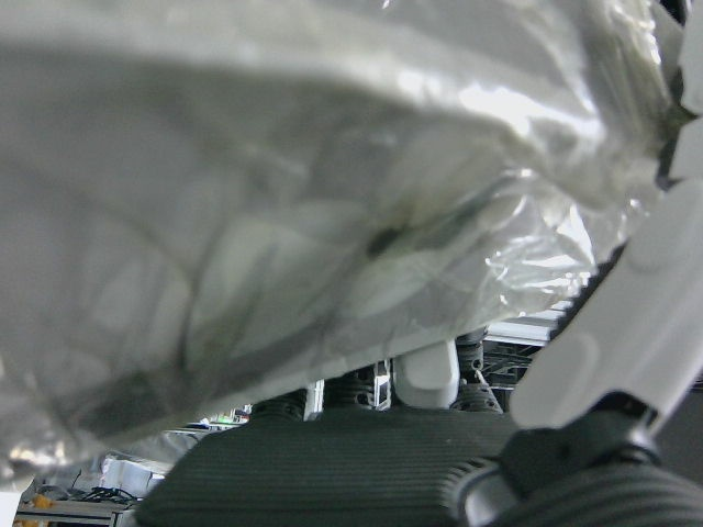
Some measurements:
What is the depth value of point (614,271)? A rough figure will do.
12 cm
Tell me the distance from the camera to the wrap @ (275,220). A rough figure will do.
14 cm
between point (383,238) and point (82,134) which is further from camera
point (383,238)
